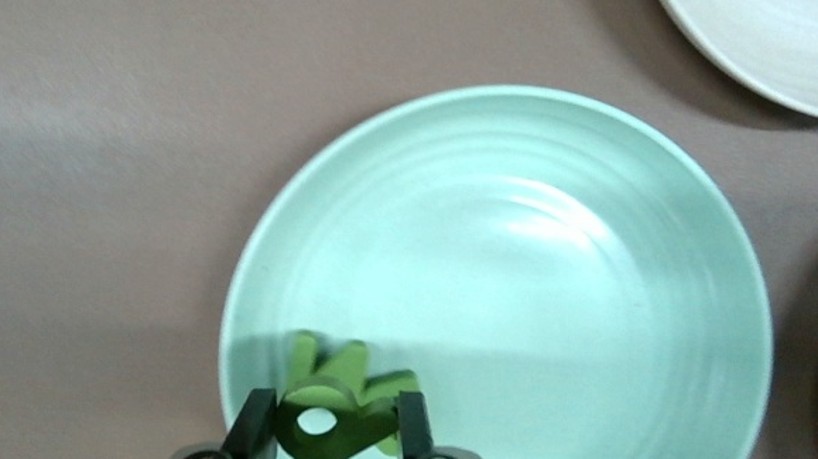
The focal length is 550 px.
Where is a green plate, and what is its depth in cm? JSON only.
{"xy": [522, 246], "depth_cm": 21.0}
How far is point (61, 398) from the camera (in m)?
0.217
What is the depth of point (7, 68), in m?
0.204
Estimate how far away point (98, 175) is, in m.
0.209
